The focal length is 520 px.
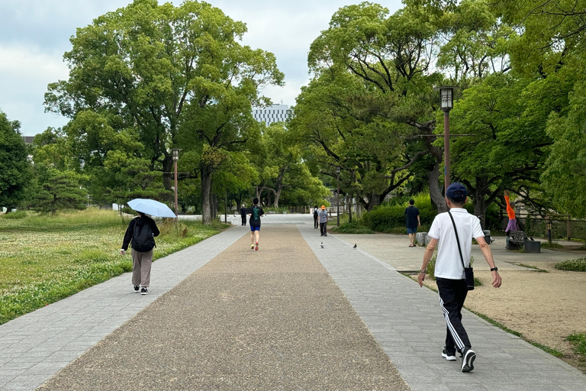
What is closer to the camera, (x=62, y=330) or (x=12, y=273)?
(x=62, y=330)

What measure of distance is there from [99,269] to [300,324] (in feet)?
22.1

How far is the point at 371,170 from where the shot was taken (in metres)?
31.1

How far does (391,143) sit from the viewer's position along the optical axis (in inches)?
987

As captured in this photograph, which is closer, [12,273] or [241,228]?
[12,273]

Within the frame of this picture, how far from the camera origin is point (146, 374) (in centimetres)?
446

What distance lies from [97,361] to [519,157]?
15.8 m

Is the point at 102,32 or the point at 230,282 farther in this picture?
the point at 102,32

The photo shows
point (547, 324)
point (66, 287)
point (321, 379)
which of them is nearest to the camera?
point (321, 379)

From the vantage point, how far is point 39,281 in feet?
32.4

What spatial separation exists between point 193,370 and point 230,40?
34451mm

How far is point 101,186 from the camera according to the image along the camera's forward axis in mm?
31328

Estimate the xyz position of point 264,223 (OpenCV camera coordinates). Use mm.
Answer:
(-2472, 2406, 44500)

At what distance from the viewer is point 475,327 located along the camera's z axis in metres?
6.36

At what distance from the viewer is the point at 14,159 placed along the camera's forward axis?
31844 millimetres

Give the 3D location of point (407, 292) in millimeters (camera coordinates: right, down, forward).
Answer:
(2014, 1692, 9031)

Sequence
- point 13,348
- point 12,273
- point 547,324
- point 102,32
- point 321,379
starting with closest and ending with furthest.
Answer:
point 321,379, point 13,348, point 547,324, point 12,273, point 102,32

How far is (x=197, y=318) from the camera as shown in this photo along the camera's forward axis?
22.4ft

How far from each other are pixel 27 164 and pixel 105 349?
31503 millimetres

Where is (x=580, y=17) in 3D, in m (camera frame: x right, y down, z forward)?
(4.63, -2.87, 8.30)

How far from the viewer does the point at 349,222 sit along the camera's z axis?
31.9 meters

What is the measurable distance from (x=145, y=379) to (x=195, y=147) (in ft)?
101

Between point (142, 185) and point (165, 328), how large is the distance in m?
25.0
